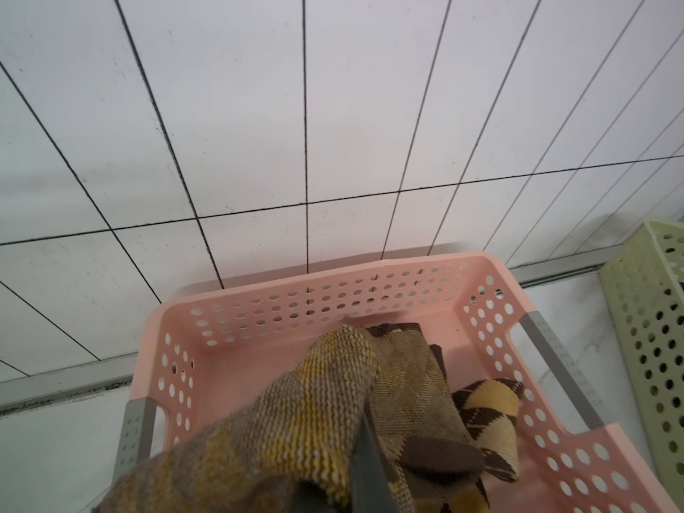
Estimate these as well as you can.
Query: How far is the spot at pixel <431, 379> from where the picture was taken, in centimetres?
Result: 21.5 cm.
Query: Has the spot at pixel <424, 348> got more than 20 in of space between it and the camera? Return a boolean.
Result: False
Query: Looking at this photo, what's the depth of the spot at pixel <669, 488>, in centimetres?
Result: 23.5 cm.
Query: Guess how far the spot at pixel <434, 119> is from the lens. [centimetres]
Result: 20.0 cm.
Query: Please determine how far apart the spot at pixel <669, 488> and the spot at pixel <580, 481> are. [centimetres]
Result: 10.3 cm.
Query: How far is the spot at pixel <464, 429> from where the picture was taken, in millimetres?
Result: 192 mm.
